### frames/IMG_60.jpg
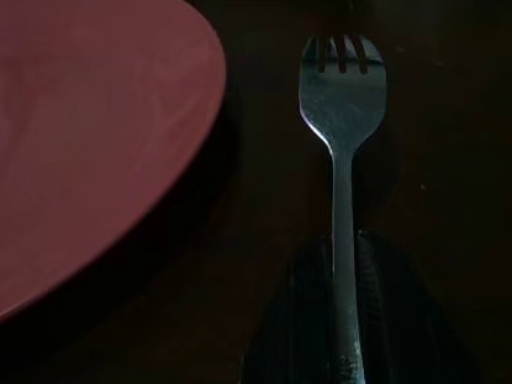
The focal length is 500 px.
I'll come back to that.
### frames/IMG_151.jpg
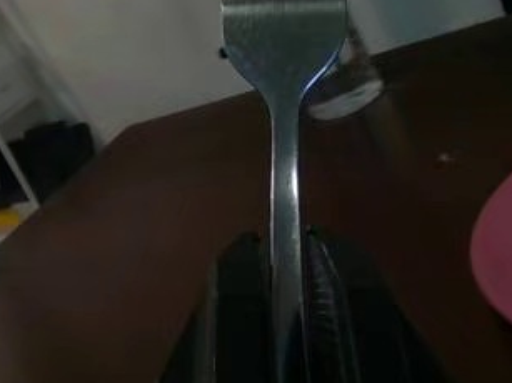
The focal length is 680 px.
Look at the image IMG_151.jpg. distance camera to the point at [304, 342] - 9 cm
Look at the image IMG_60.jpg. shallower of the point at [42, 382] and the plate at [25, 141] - the point at [42, 382]
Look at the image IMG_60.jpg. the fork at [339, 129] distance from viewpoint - 13 cm
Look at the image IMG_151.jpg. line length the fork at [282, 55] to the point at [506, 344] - 25 cm
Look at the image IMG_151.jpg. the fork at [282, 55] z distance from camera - 11 cm
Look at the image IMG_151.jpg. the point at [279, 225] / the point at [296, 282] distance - 1 cm
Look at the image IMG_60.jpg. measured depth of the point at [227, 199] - 15 cm
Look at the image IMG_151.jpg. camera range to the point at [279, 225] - 10 cm
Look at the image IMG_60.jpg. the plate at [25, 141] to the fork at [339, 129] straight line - 11 cm
